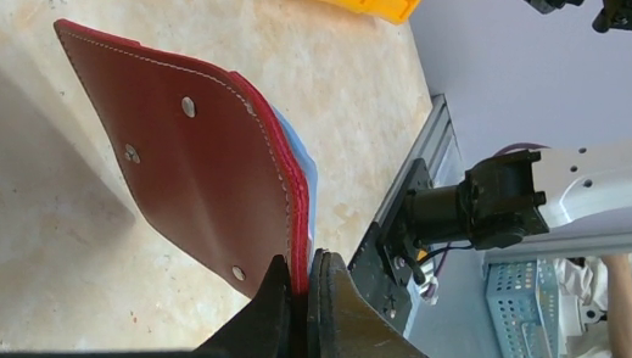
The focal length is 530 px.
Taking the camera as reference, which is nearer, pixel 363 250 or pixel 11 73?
pixel 11 73

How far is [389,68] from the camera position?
0.64 meters

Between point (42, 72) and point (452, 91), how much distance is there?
2.327 ft

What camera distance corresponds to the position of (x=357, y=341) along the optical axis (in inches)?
3.37

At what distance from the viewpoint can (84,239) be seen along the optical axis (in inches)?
9.23

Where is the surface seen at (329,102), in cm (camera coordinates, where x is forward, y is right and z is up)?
(48.0, 1.2, 6.9)

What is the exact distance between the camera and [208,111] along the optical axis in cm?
14.5

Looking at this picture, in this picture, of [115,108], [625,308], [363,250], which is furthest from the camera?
[625,308]

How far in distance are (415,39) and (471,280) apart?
38.8 cm

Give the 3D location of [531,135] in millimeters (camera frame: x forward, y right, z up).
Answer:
(836, 341, 68)

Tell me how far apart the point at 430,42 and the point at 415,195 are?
33.4cm

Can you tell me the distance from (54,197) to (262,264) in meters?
0.11

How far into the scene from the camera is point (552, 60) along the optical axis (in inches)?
30.35

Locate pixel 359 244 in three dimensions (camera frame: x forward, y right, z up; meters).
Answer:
(0.493, 0.041, -0.061)

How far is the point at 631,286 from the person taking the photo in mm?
1313

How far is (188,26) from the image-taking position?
1.058 feet

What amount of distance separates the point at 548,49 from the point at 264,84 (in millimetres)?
543

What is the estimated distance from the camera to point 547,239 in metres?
0.89

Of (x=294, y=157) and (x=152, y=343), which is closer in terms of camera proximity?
(x=294, y=157)

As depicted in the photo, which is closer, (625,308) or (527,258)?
(527,258)

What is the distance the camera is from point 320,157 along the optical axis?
1.479 ft

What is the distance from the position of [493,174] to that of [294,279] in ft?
1.48

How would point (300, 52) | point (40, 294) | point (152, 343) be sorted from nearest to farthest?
point (40, 294)
point (152, 343)
point (300, 52)
